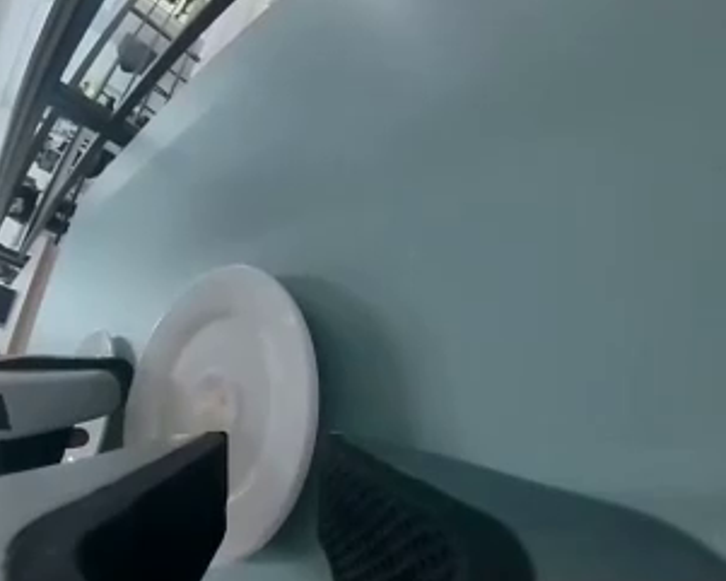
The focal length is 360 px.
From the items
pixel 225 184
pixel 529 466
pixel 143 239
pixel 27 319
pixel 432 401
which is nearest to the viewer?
pixel 529 466

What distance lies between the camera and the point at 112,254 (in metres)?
0.373

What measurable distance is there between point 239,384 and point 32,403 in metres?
0.112

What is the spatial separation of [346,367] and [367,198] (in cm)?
8.1

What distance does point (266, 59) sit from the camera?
1.019 feet

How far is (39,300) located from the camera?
0.918 meters

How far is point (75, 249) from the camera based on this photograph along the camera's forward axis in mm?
523

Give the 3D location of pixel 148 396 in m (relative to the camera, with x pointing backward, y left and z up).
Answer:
(-0.203, 0.133, -0.071)

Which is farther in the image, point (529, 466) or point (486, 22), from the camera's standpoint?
point (486, 22)

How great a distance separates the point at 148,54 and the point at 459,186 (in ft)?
12.665

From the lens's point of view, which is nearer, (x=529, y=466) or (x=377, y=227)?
(x=529, y=466)

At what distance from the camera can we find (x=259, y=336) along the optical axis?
0.563 feet

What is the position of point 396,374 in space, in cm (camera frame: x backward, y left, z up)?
(-13.9, -1.3, -3.2)

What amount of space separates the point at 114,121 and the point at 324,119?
0.789 meters

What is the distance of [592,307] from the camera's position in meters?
0.111

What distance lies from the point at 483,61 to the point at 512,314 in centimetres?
12.6

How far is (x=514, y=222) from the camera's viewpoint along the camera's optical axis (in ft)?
0.436

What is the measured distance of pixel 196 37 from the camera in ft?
1.752

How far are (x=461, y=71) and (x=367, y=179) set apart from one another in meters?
0.074

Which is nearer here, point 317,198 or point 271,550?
point 271,550

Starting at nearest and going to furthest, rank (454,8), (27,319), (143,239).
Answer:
1. (454,8)
2. (143,239)
3. (27,319)

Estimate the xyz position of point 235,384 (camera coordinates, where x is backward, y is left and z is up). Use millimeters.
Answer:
(-174, 63, -49)

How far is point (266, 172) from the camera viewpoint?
9.28 inches
